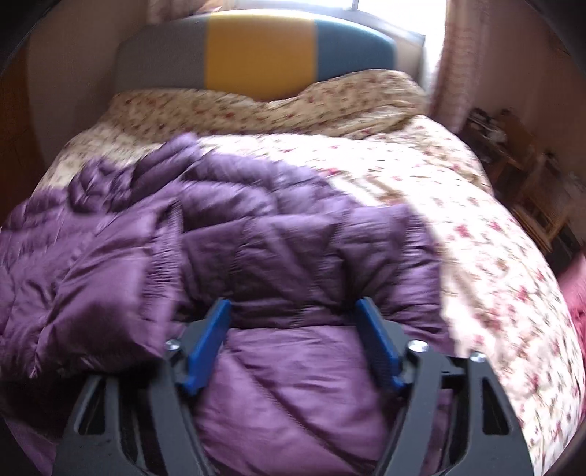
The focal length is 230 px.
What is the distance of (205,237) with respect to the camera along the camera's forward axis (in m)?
0.132

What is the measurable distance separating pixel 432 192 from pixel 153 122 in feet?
2.675

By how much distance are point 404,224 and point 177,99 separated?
759mm

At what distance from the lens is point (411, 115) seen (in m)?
0.677

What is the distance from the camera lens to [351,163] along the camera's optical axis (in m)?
0.389

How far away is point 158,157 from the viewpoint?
178 millimetres

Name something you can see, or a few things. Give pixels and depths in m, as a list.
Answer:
- bed (476, 205): 0.265 m

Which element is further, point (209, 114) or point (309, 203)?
point (209, 114)

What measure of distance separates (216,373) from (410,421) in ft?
0.253

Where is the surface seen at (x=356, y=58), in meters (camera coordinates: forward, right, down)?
(0.613, 0.245, -0.712)

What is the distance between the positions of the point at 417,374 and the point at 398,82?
3.218ft

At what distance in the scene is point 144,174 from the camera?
0.550 ft

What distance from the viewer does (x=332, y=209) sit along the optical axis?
17.2 cm

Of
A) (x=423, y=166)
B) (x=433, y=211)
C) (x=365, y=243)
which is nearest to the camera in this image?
(x=365, y=243)

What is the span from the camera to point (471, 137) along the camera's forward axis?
0.944 m

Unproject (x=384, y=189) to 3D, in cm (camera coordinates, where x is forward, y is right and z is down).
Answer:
(24.0, 10.7, -6.5)

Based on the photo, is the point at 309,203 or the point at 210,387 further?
the point at 309,203

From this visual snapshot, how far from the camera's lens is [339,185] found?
9.48 inches
